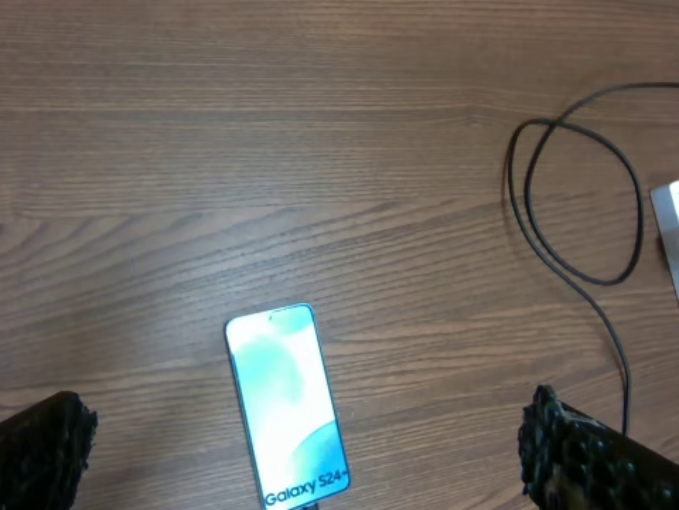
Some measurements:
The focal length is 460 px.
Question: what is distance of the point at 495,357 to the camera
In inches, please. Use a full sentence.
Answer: The point at 495,357 sits 18.2 in from the camera.

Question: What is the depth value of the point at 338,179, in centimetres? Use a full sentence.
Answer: Relative to the camera, the point at 338,179 sits at a depth of 43.5 cm.

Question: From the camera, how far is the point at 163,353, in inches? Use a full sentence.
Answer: Relative to the camera, the point at 163,353 sits at a depth of 13.9 in.

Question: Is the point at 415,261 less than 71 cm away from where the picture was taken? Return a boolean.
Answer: true

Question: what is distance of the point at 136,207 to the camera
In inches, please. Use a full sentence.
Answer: Relative to the camera, the point at 136,207 sits at a depth of 14.3 in.

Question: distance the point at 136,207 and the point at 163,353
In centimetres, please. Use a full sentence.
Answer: Taking depth into account, the point at 136,207 and the point at 163,353 are 11.9 cm apart.

